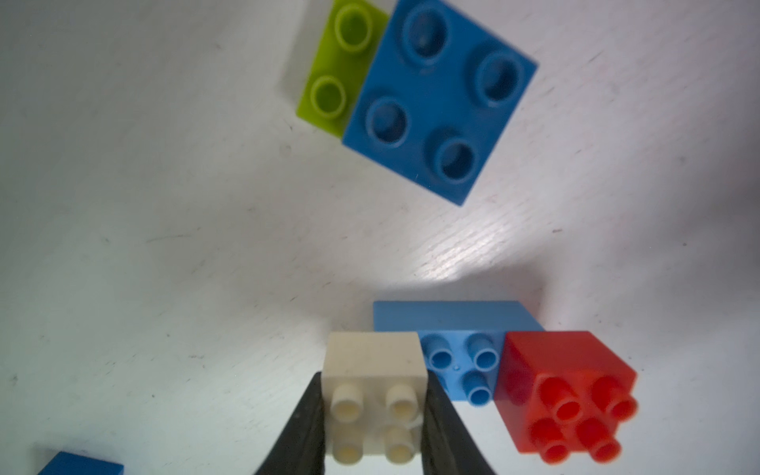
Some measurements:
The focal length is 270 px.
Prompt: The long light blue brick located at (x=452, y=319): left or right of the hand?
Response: Right.

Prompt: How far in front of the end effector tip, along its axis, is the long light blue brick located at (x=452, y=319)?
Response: 1.3 cm.

